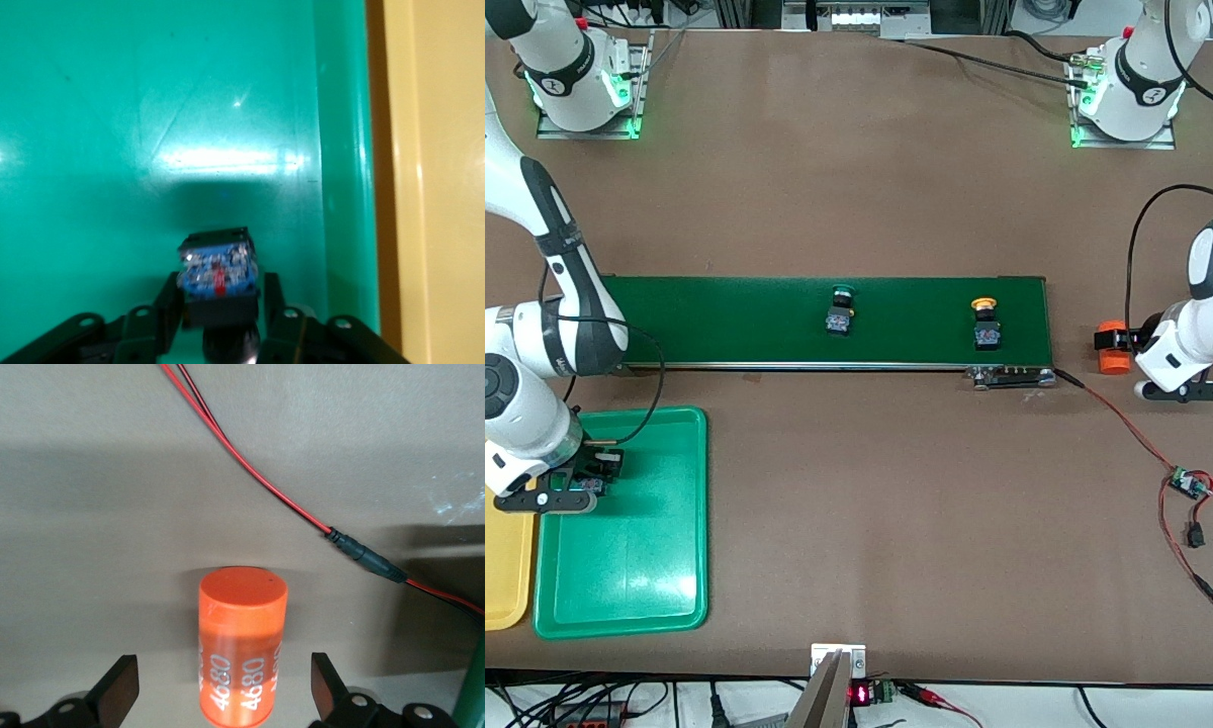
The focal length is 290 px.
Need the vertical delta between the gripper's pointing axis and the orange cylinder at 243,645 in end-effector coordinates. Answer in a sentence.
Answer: Nudge it 1.7 cm up.
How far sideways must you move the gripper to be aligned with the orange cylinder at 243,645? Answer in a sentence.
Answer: It's 1.0 cm right.
